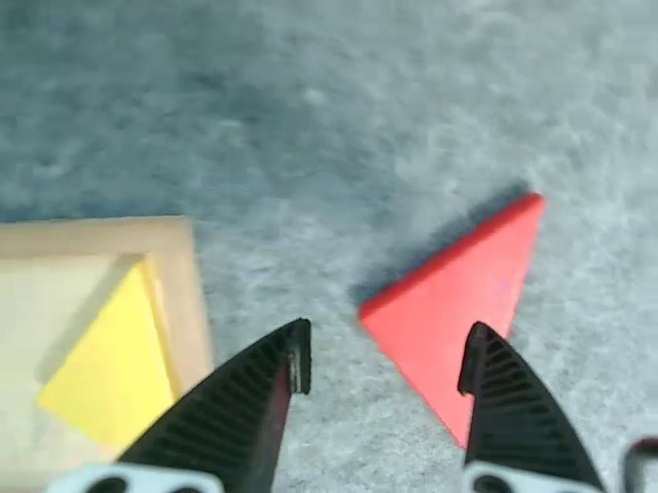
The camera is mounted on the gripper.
Query: How far into the scene is the red triangle at pixel 469,298, counting from the camera?
[A] 2.8 inches
[B] 5.9 inches
Result: [B] 5.9 inches
Query: How far from the camera would you say the spot at pixel 398,332 is?
[A] 6.1 inches
[B] 11.6 inches
Result: [A] 6.1 inches
Query: If I'm looking through this camera, how far away is the spot at pixel 177,317?
[A] 6.0 inches
[B] 12.4 inches
Result: [A] 6.0 inches
Query: Can you tell if the spot at pixel 628,270 is more than 9.7 inches away from the camera?
[A] No
[B] Yes
Result: [A] No
Query: Where along the depth axis is the spot at pixel 426,362, counting from the camera?
[A] 2.9 inches
[B] 6.2 inches
Result: [B] 6.2 inches
Query: Distance, the red triangle at pixel 469,298 to the spot at pixel 317,199?
[A] 0.3 inches
[B] 1.1 inches
[C] 2.3 inches
[D] 0.5 inches
Result: [C] 2.3 inches
Query: Estimate how far from the lens the spot at pixel 317,199 is.
[A] 3.0 inches
[B] 5.8 inches
[C] 1.6 inches
[D] 0.8 inches
Result: [B] 5.8 inches
